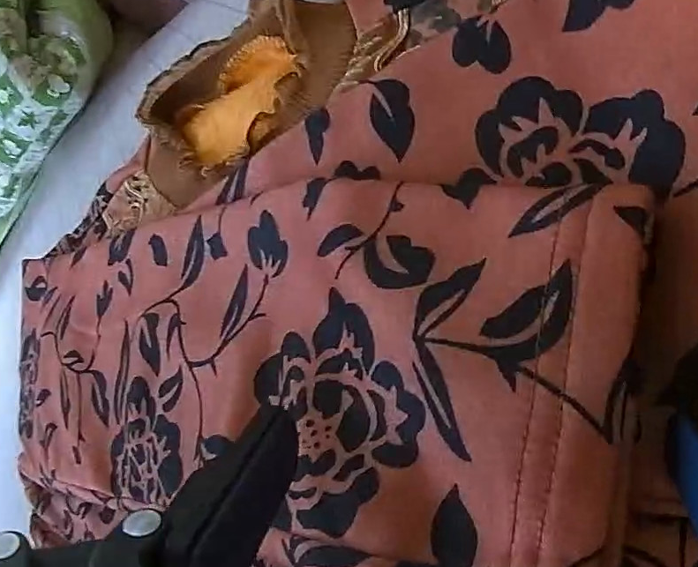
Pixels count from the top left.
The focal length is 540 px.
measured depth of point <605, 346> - 95 millimetres
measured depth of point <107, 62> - 489 millimetres
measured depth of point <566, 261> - 101 millimetres
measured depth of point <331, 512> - 129 millimetres
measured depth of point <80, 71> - 465 millimetres
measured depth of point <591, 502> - 91 millimetres
